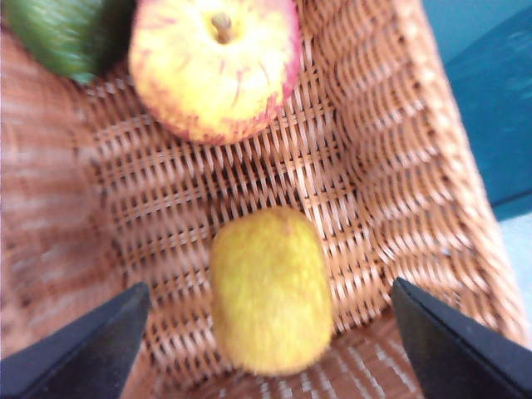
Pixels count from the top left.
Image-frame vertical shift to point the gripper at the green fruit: up
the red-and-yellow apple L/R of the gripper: left
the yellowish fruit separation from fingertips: 2.7 cm
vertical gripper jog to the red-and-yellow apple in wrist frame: up: 6.8 cm
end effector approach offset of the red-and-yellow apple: 4.1 cm
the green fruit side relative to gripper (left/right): left
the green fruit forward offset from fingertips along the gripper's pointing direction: 6.7 cm
